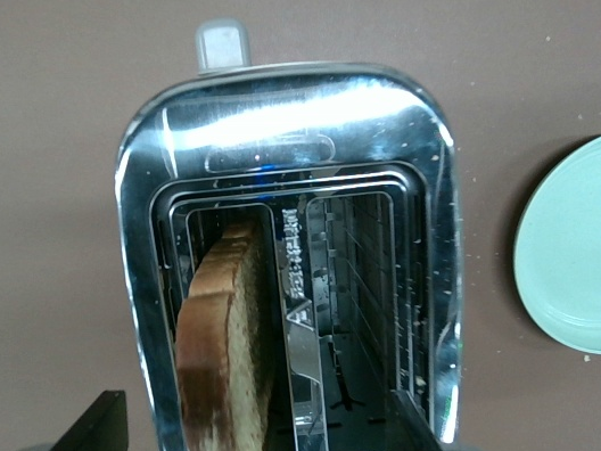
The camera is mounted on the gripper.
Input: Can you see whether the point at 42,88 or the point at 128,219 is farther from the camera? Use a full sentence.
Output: Seen from the camera, of the point at 42,88 and the point at 128,219 the further one is the point at 42,88.
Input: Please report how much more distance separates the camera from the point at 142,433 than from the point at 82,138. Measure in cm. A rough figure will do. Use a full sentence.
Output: Relative to the point at 82,138, the point at 142,433 is further back by 6 centimetres.
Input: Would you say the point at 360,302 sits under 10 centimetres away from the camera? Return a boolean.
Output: False
